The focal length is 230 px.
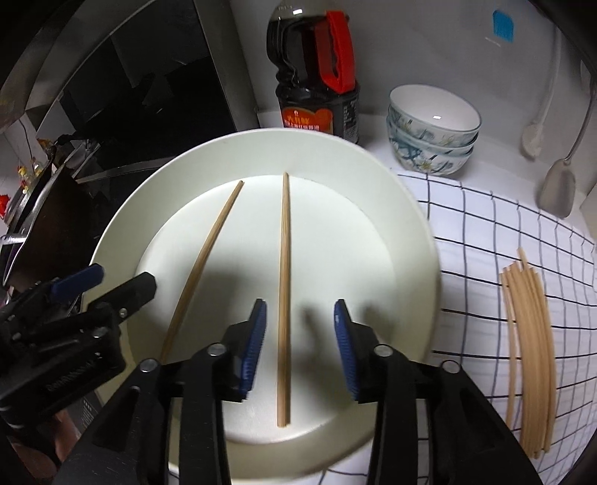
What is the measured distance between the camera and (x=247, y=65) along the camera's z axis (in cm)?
26.0

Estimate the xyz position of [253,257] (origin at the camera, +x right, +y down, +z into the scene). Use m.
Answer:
(-0.040, 0.003, 0.199)

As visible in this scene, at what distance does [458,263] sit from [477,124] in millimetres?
159

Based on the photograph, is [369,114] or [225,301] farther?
[369,114]

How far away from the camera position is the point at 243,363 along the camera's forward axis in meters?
0.074

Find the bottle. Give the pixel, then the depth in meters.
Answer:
(317, 75), 0.187 meters

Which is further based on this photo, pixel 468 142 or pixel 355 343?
pixel 468 142

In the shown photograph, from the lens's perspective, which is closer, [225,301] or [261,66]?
[225,301]

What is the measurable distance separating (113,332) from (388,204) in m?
0.195

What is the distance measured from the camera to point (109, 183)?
1.302 feet

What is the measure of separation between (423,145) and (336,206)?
121mm

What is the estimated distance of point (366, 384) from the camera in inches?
2.61

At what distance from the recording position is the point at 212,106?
0.254 metres

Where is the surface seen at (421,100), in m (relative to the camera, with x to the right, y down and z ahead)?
(0.153, -0.193, 0.210)

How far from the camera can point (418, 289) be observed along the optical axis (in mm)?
130

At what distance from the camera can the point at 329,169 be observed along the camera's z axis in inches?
8.20

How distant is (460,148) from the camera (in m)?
0.184

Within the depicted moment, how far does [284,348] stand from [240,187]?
6.95 inches
